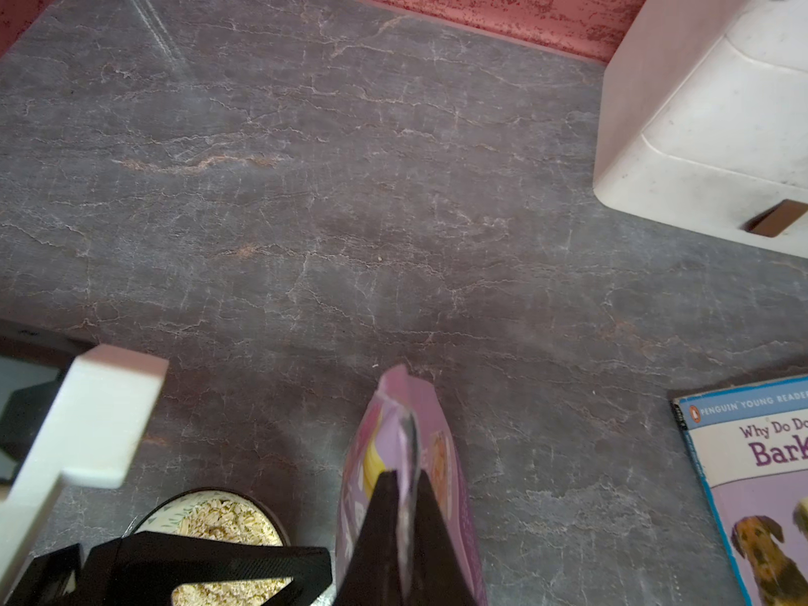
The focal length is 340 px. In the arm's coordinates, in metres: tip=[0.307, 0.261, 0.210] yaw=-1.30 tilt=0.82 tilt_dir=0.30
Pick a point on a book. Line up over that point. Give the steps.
Book: at (786, 443)
Where the gripper would land: (400, 490)
Error right in the picture: about 0.304 m
Error up in the picture: about 0.009 m
Picture right, in the arm's axes = (cos(yaw), sin(yaw)) = (cos(-1.30), sin(-1.30)) = (0.267, -0.964)
Picture up, in the arm's axes = (-sin(yaw), cos(yaw)) = (0.964, 0.267)
Move = error right * picture right + error up * picture up = 0.304 * (0.267, -0.964) + 0.009 * (0.964, 0.267) = (0.090, -0.291) m
New position = tip + move = (0.307, 0.261) + (0.090, -0.291) = (0.397, -0.030) m
Distance to move = sqrt(0.090^2 + (-0.291)^2) = 0.305 m
Already lined up (within 0.02 m)? 0.305 >= 0.02, so no
